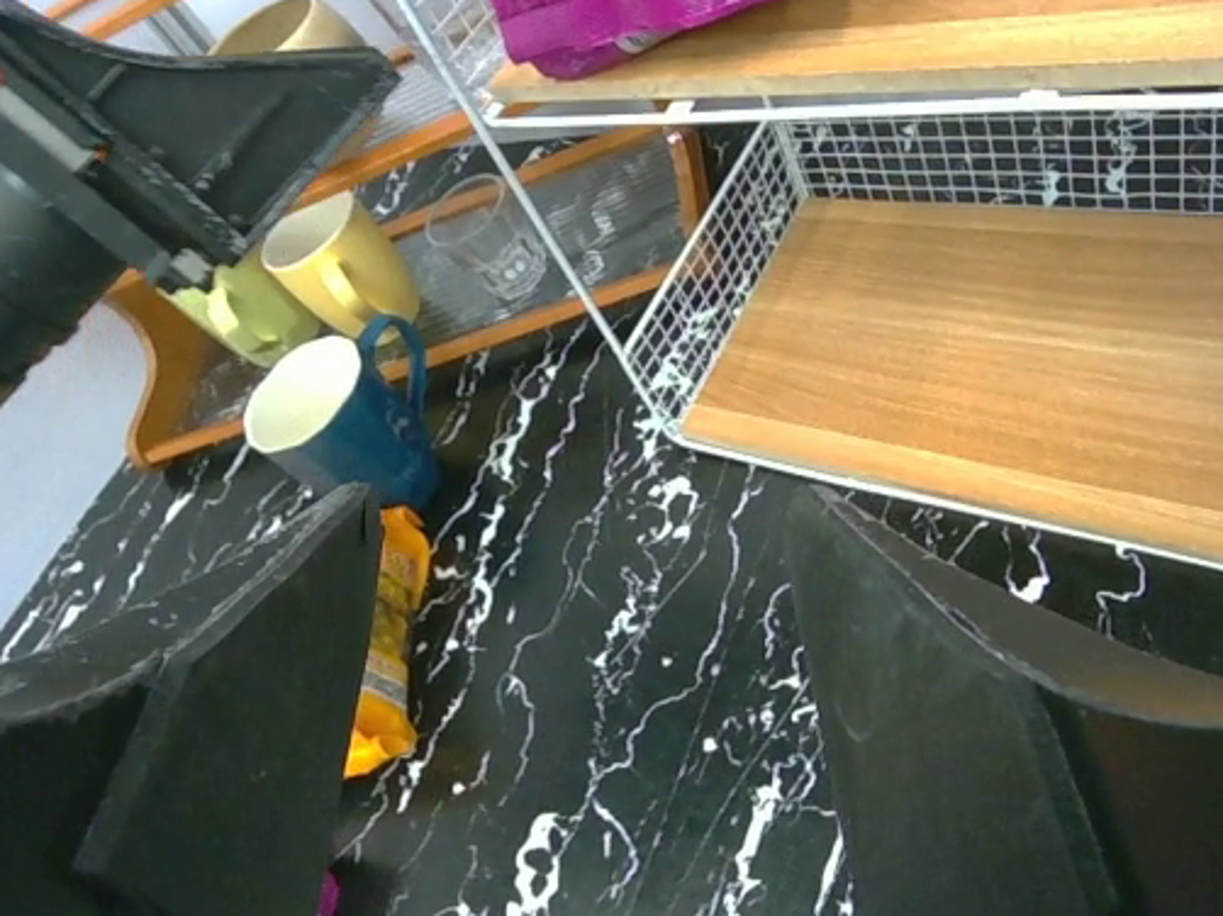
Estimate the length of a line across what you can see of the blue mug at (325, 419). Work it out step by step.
Physical span ≈ 10.7 cm
Edge pixels: (244, 428), (421, 409)
Apparent span = √((421 - 244)² + (428 - 409)²) = 178 px
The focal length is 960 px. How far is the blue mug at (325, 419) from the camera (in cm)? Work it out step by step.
Depth = focal length × physical span / apparent span = 960 × 10.7 / 178 = 57.7 cm
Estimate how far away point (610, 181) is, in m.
0.747
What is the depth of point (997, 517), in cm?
44.8
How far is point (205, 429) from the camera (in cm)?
74.3
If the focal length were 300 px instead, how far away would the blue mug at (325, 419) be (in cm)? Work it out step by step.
Depth = focal length × physical span / apparent span = 300 × 10.7 / 178 = 18.0 cm
